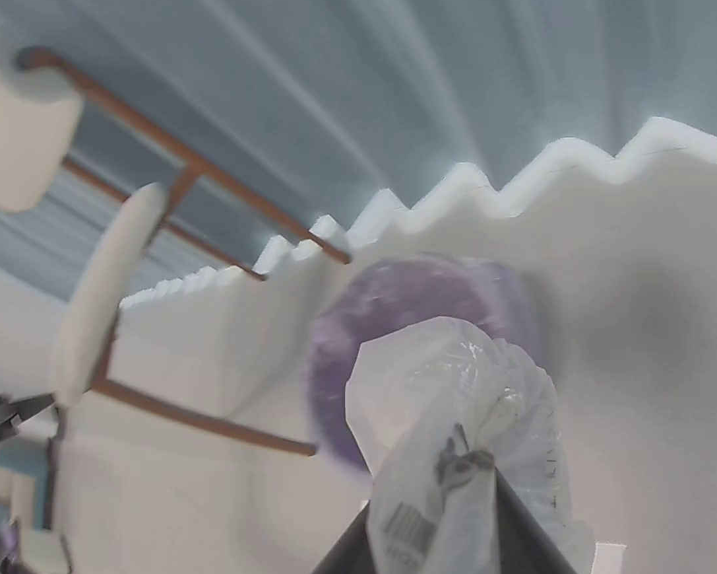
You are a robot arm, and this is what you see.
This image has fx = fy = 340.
In this image, which is closer: the point at x=364, y=76 or the point at x=603, y=541?
point at x=603, y=541
how much farther is the point at x=493, y=82 compared to the point at x=700, y=429
Answer in inches.
7.4
Quick one: depth of the point at x=583, y=368 (inches)?
15.3
What depth would a depth sensor at the camera report for the point at x=207, y=125 (inches)?
25.0
